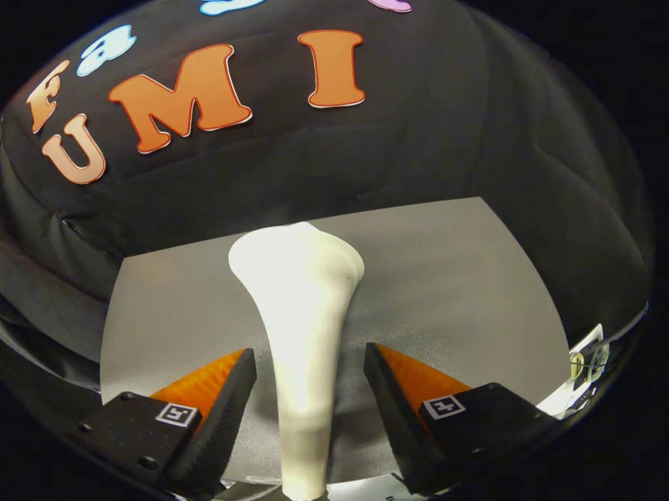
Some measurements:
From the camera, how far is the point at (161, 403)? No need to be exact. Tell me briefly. Close to 6 cm.
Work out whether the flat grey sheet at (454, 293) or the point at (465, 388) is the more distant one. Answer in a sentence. I'd go with the flat grey sheet at (454, 293).
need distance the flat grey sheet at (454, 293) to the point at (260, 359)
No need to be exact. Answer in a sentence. I get 23 cm.
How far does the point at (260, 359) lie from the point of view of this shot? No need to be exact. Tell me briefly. Roughly 21 cm from the viewpoint.
